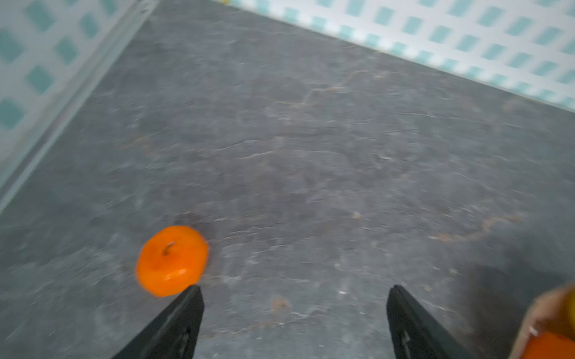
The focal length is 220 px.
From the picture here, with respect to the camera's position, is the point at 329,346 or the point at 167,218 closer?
the point at 329,346

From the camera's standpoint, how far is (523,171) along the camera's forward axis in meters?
0.383

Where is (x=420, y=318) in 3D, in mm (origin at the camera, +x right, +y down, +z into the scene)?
(45, 44, 76)

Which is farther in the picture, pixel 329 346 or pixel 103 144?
pixel 103 144

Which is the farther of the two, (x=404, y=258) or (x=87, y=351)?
(x=404, y=258)

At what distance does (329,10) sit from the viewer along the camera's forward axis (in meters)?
0.438

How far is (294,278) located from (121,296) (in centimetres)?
17.6

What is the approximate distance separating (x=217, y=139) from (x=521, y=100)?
0.625 m

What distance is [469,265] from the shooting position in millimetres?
298

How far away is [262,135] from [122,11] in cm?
37.7

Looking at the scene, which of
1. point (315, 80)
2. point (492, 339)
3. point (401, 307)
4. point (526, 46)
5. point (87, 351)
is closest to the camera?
point (401, 307)

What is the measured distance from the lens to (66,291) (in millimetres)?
223

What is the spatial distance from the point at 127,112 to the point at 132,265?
191mm

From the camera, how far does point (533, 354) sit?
0.722ft

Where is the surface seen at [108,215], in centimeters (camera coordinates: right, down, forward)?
(-20.0, 3.7, 25.4)

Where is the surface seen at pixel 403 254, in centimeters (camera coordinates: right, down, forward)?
(15.2, 9.0, 29.0)

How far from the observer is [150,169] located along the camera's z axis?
28.1 centimetres

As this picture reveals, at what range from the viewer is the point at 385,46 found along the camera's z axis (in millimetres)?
475

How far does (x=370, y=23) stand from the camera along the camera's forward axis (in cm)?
44.4

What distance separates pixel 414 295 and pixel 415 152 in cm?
20.1

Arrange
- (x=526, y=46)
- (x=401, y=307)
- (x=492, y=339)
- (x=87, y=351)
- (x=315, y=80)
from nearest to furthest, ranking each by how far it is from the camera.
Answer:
(x=401, y=307) → (x=87, y=351) → (x=492, y=339) → (x=315, y=80) → (x=526, y=46)

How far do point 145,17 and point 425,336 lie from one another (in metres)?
0.520

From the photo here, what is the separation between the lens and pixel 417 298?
0.271 metres
